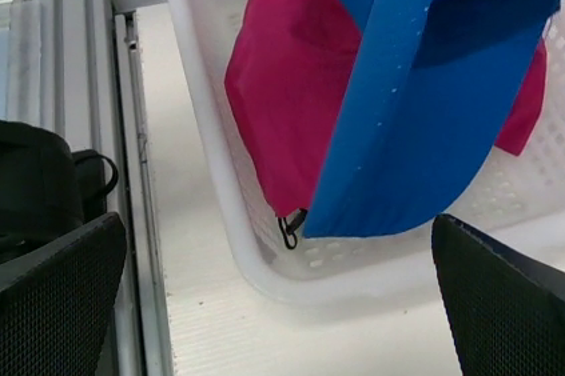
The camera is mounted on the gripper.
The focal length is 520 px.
> If the arm on the image's right takes whichever of the two is further right, which does it take, the magenta cap at column 285, row 94 or the blue cap at column 440, row 39?
A) the magenta cap
B) the blue cap
B) the blue cap
> Which direction, left or right, would the magenta cap at column 285, row 94 need to go to end up on the other side of the metal rail at column 75, row 79 as seen by the camera?
A) left
B) right
A) left
> If the robot's rightward approach in the camera view was meant to end in line with the blue cap at column 440, row 39, which error did it make, stopped short or overshot?
A) stopped short
B) overshot
A) stopped short
> Making a collage where they overlap and the real depth order is kept, which of the blue cap at column 440, row 39 or the metal rail at column 75, row 79 goes behind?
A) the blue cap
B) the metal rail
B) the metal rail
